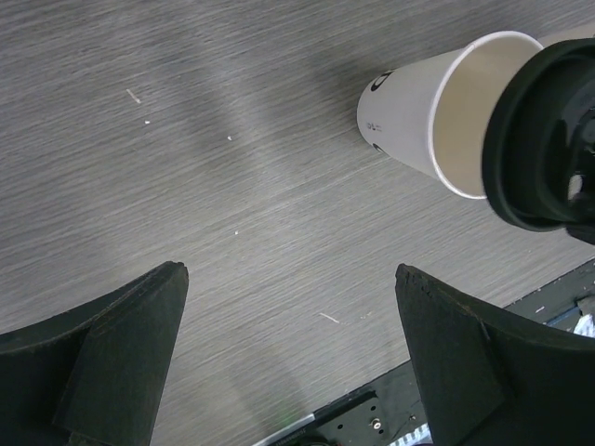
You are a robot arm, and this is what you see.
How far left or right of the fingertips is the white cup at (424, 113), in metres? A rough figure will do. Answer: 0.07 metres to the right.
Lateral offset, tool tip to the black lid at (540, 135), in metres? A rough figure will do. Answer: 0.10 metres to the right.
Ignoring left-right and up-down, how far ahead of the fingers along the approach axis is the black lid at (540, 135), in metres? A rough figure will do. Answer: 0.04 metres.
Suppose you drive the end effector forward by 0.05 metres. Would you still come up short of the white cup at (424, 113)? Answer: Yes.
